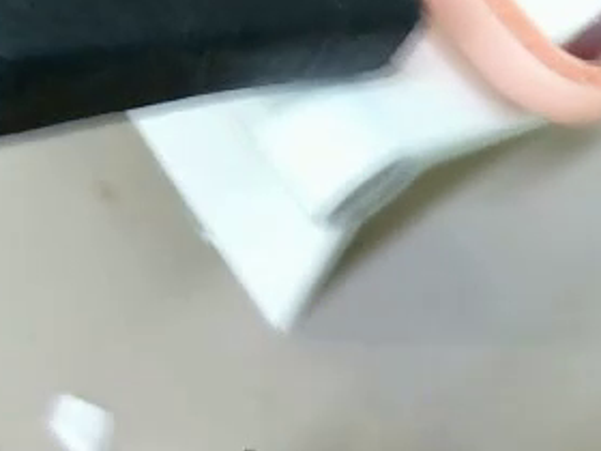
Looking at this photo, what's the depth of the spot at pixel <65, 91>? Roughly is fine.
0.10 meters
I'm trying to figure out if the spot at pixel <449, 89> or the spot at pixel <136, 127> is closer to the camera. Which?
the spot at pixel <449, 89>
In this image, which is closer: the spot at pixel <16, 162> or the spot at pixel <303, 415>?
the spot at pixel <303, 415>
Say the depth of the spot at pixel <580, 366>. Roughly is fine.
0.22 meters
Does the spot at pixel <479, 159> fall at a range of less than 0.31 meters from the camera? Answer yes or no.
yes
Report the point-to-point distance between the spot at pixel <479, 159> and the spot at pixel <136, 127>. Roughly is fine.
0.12 meters
